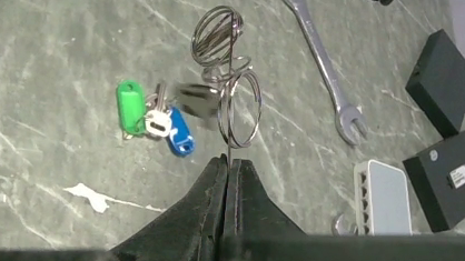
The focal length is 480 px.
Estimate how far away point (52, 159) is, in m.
0.354
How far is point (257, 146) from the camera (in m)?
0.481
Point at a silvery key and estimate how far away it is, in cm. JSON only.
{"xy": [197, 93], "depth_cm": 44.5}
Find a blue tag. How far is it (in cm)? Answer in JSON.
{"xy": [180, 133], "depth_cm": 42.2}
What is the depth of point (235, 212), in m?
0.099
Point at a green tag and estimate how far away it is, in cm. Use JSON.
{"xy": [129, 107], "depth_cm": 40.2}
